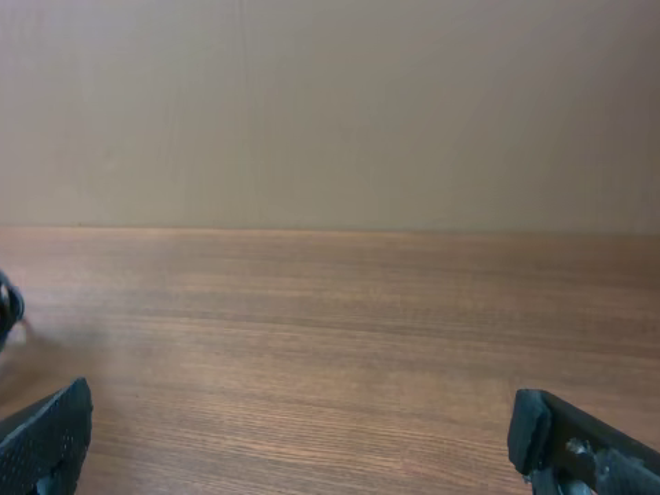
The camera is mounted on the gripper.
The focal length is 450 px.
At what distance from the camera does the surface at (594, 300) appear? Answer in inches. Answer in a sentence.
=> The distance between the lens and the surface at (594, 300) is 17.8 inches.
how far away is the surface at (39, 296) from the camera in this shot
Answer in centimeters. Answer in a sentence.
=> Along the camera's viewing axis, the surface at (39, 296) is 50.9 centimeters out.
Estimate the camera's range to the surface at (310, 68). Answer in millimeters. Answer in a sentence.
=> Looking through the camera, the surface at (310, 68) is about 551 millimeters away.
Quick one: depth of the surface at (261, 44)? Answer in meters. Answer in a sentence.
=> The estimated depth of the surface at (261, 44) from the camera is 0.547 meters.
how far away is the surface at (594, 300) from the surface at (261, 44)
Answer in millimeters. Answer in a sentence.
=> Taking depth into account, the surface at (261, 44) and the surface at (594, 300) are 470 millimeters apart.
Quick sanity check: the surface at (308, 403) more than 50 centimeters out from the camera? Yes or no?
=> No.
